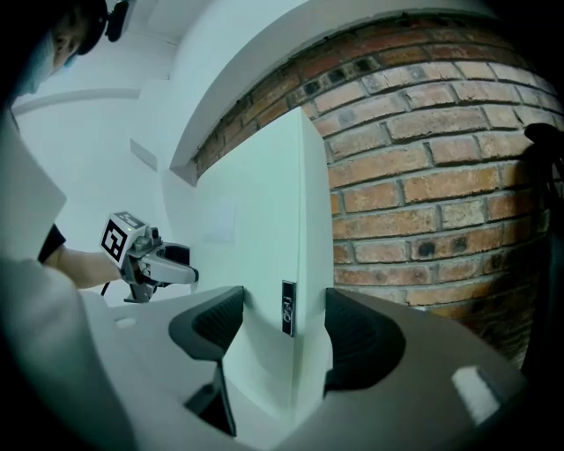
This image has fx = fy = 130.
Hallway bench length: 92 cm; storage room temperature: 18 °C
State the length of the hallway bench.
92 cm
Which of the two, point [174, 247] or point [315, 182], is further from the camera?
point [174, 247]
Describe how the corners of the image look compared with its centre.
The corners are dark, nearly black, while the centre is much brighter.
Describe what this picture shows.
A fisheye view shows a gripper's jaws around a tall, pale panel-like object in front of a brick wall, with a person holding another gripper device at the left.
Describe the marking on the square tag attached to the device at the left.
A black-and-white fiducial-style pattern
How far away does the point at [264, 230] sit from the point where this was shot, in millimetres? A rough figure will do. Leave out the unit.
93
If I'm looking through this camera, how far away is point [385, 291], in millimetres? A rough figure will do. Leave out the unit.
243
